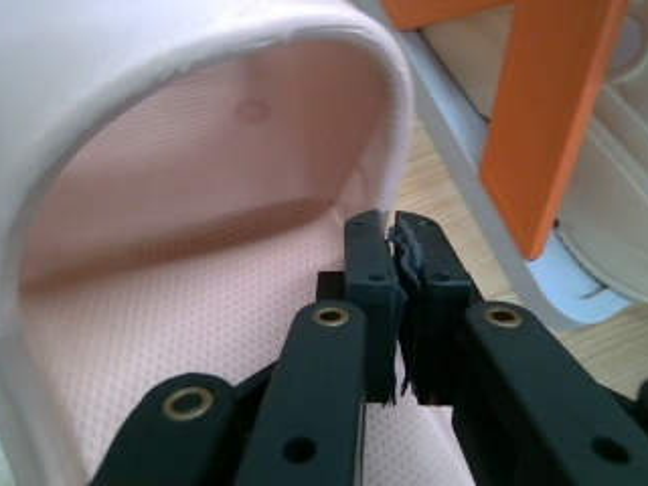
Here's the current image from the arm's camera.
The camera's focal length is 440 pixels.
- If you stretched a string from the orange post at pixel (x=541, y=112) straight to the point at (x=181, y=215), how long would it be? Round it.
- 12 cm
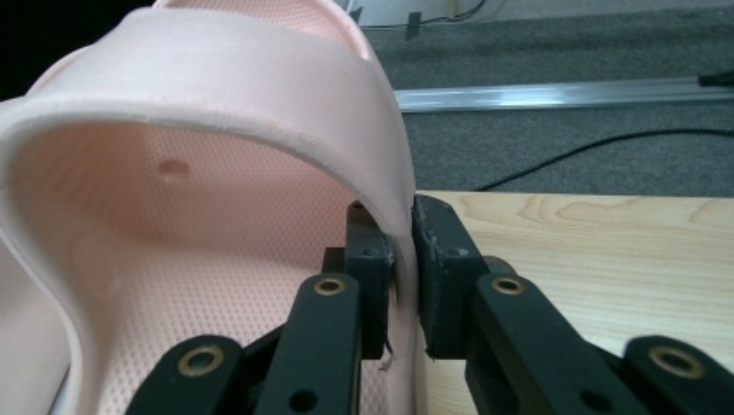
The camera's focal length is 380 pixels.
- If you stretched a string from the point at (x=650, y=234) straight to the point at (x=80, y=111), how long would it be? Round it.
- 36 cm
